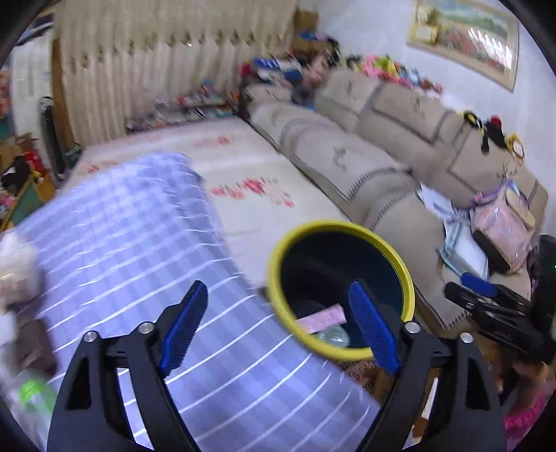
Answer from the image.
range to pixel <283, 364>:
16 cm
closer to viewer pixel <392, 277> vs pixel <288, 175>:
pixel <392, 277>
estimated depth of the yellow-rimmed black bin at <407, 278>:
30 cm
